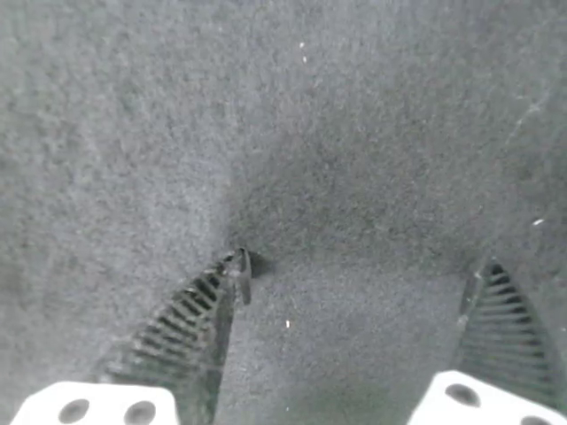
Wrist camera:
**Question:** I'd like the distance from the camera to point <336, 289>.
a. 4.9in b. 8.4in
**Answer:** a. 4.9in

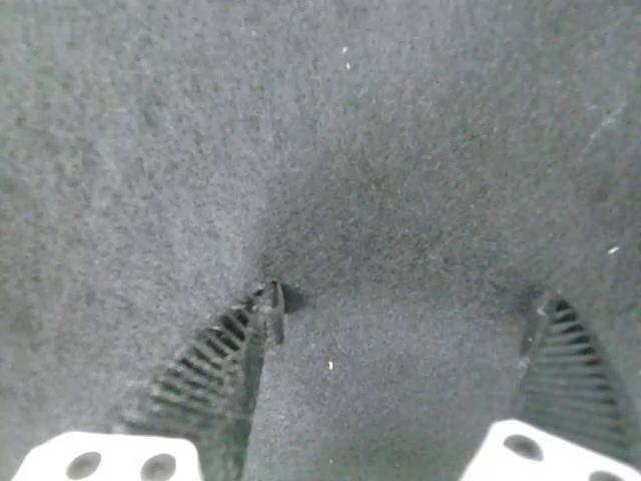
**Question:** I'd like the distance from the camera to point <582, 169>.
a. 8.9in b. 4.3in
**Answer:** b. 4.3in

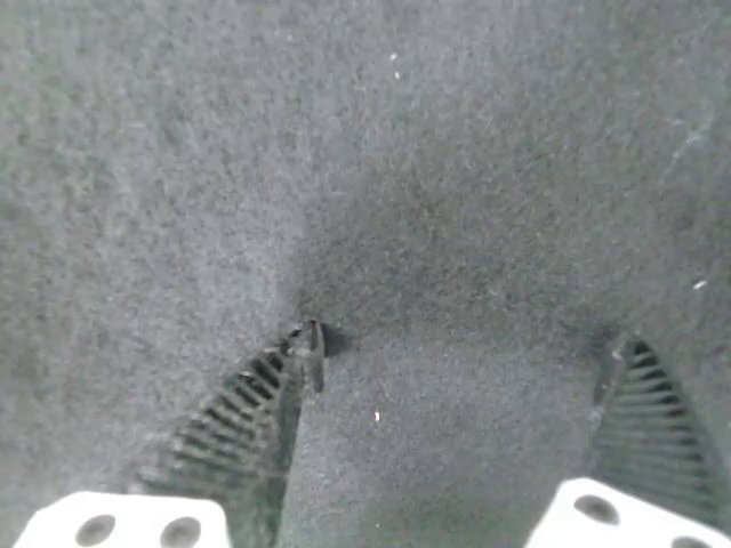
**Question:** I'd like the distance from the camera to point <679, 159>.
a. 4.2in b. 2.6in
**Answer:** a. 4.2in

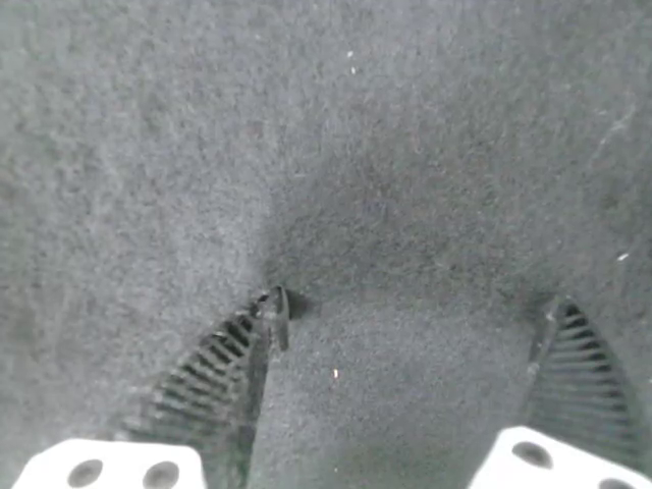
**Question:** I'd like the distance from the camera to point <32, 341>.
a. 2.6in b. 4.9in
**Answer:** b. 4.9in

